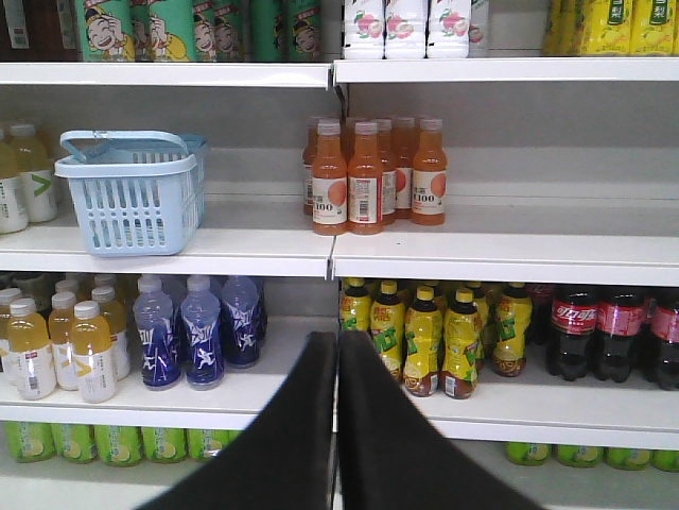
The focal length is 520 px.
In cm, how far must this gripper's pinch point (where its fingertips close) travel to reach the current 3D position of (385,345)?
88.5

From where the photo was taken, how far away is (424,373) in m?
0.966

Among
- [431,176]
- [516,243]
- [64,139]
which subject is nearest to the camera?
[64,139]

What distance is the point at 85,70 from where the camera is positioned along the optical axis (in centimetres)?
76.3

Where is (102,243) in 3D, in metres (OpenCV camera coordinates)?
(-0.367, 0.006, 0.828)

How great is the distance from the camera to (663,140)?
1070mm

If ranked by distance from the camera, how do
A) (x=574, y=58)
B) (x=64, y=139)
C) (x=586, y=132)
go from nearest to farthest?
(x=574, y=58) → (x=64, y=139) → (x=586, y=132)

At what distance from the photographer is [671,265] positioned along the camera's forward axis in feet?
2.637

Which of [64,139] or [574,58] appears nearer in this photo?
[574,58]

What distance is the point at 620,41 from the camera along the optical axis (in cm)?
79.3

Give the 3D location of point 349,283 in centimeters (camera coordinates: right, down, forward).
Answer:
(2.4, 8.3, 100.1)

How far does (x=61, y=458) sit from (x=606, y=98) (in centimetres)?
140.1

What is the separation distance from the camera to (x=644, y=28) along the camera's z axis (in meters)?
0.782

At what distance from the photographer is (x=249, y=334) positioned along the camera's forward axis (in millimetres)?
1072

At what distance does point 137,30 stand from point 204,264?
37.7 cm

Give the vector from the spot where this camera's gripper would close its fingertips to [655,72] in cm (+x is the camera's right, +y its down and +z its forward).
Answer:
(42.8, -25.5, 58.8)

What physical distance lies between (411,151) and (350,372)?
0.947m

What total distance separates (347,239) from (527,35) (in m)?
0.546

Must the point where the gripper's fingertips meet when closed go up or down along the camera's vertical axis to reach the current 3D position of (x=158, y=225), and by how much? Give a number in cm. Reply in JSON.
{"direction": "up", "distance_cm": 5.2}

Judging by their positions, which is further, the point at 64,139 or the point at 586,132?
the point at 586,132

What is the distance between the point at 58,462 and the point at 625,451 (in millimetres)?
1228

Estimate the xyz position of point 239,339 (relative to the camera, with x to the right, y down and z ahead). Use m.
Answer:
(-0.197, 0.202, 1.062)

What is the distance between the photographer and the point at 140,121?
3.770 ft

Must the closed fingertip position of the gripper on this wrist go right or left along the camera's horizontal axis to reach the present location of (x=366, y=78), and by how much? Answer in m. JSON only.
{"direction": "right", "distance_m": 0.041}

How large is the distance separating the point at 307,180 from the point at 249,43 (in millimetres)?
303

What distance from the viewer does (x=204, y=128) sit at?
1.144 m

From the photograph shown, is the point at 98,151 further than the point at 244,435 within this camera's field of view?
Yes
